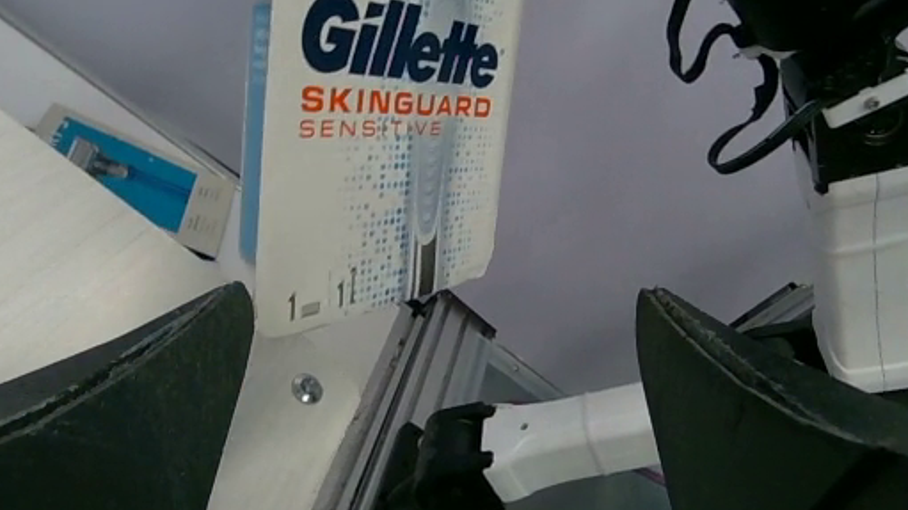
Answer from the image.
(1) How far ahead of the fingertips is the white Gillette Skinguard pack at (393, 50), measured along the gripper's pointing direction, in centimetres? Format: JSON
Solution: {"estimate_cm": 6.7}
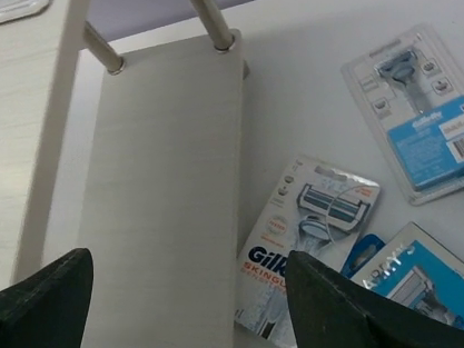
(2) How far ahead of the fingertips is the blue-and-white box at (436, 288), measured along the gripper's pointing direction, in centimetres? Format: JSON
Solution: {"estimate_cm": 10.8}
